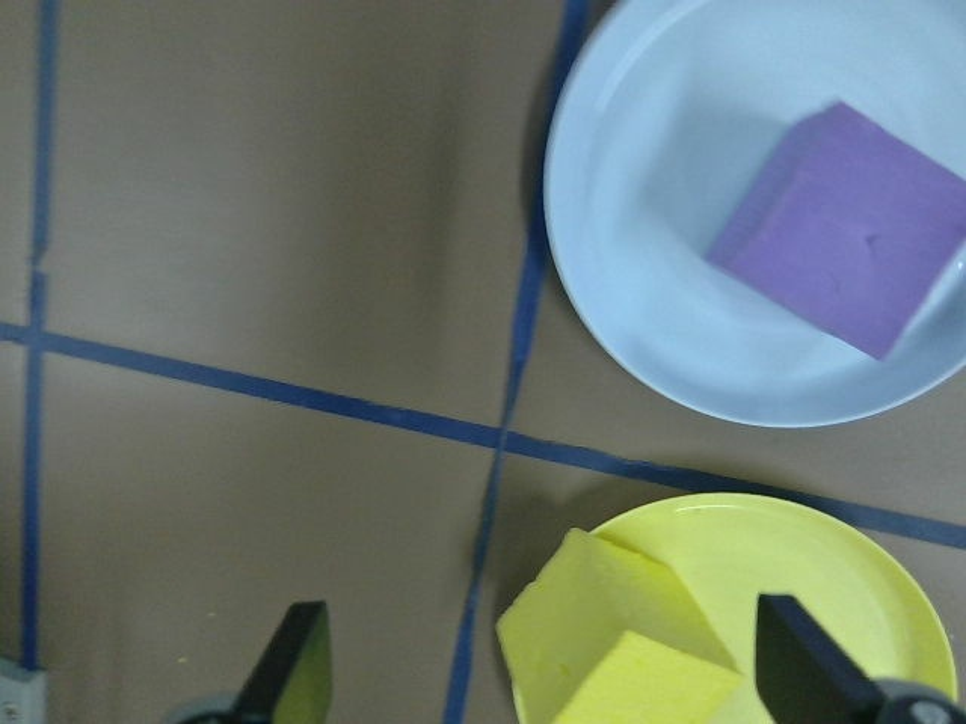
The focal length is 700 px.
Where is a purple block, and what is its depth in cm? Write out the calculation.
Location: (847, 227)
Edge pixels: (794, 311), (903, 141)
Span in pixels = sqrt((903 - 794)^2 + (311 - 141)^2) = 202 px
Actual span: about 6.4 cm
Distance = focal length * actual span / span in pixels = 700 * 6.4 / 202 = 22.2 cm
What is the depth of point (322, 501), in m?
0.349
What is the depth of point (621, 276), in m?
0.300
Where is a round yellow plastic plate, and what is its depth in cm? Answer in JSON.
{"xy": [735, 546], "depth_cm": 31.7}
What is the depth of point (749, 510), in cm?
31.1
